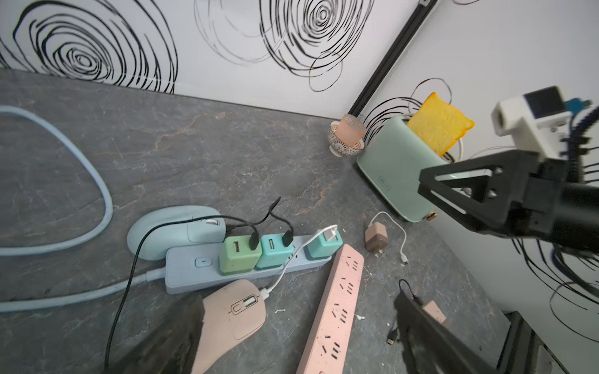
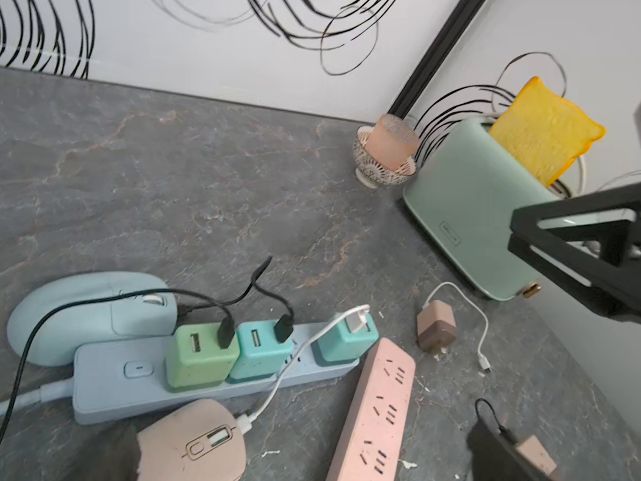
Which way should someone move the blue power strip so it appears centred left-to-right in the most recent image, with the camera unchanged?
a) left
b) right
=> b
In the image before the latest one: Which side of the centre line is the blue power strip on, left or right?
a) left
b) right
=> a
